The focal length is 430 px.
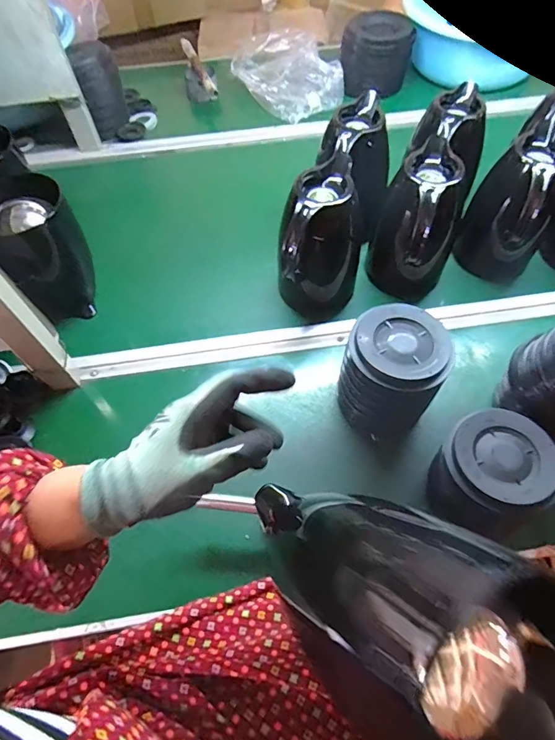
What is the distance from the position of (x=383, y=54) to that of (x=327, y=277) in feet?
2.03

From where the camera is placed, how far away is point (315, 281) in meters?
0.66

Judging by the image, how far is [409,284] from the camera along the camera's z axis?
72.0 cm

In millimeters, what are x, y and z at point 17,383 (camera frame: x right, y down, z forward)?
(-387, 21, 644)

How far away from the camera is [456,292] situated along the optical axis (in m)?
0.79

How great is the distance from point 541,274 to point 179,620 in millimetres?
749

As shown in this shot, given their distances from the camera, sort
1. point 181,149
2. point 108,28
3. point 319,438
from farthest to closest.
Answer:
point 108,28, point 181,149, point 319,438

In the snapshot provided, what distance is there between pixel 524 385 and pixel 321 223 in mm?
341

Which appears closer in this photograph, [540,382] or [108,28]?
[540,382]

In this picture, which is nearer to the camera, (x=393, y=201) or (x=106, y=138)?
(x=393, y=201)

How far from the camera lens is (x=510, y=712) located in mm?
221

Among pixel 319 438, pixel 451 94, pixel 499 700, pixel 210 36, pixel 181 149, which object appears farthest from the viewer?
pixel 210 36

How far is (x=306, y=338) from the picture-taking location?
67.6 cm

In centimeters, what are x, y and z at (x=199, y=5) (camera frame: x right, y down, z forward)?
(-25.9, -120.5, 143.7)

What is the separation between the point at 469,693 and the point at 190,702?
0.23 metres

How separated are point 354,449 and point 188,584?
278 millimetres

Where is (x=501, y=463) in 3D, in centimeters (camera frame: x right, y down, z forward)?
(24.6, 10.2, 47.6)

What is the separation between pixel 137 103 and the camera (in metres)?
1.02

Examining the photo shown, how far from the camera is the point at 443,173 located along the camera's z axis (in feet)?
1.99

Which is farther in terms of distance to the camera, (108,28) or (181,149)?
(108,28)

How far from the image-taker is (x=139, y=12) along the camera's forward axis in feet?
4.52

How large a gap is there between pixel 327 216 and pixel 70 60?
64.0 centimetres

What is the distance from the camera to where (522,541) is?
0.54m
